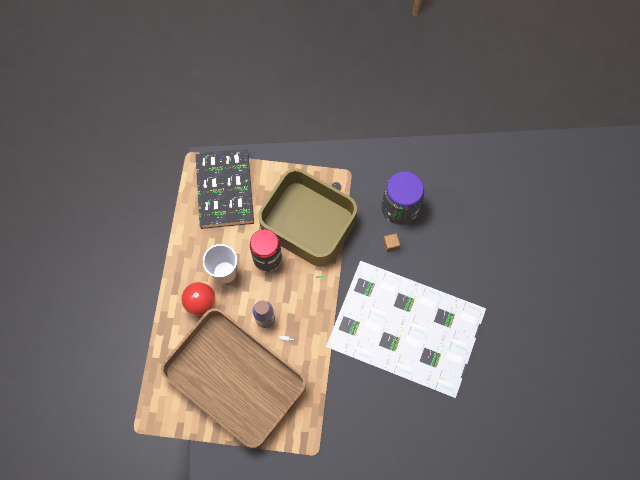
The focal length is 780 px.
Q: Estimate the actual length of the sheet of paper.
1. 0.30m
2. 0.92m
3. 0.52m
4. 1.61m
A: 1.
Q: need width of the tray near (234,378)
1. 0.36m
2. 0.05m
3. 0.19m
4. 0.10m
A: 3.
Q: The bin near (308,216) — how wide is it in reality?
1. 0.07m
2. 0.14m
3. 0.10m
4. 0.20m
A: 4.
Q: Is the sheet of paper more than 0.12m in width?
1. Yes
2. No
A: 1.
